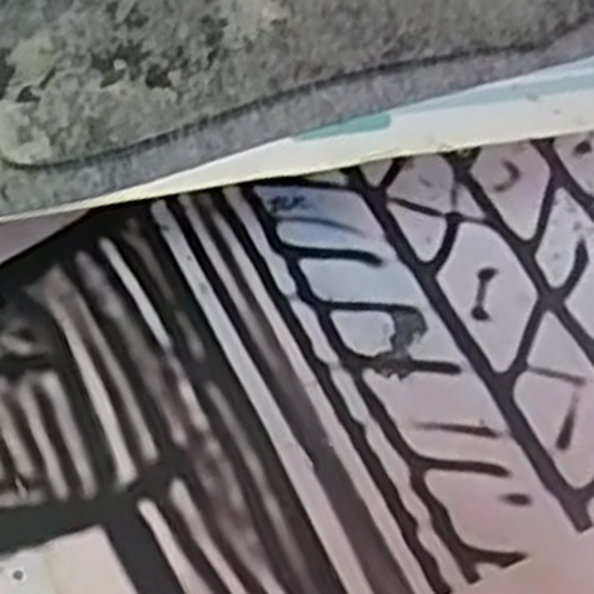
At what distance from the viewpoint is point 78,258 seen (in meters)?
0.37

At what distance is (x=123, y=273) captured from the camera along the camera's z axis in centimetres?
37.3

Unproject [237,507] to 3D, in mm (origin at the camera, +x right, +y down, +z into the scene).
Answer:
(-18, 63, 337)

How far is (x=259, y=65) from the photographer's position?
32.8cm

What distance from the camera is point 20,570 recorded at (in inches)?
12.25

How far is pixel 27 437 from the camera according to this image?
333mm

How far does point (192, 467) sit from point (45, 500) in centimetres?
4.6

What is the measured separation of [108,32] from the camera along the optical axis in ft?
1.05

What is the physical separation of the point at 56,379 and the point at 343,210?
125mm

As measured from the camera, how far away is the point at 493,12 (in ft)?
1.16

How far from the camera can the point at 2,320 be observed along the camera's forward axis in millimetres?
352

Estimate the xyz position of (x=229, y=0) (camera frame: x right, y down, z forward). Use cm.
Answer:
(-2.0, -8.9, 33.3)

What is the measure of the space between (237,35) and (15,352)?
12.0 centimetres

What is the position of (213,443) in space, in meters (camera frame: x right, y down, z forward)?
(-0.026, 0.045, 0.346)

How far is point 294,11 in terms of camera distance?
1.111 feet

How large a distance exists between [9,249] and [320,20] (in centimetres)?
12.7

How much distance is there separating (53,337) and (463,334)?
0.456 feet

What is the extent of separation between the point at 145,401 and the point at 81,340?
2.9 centimetres
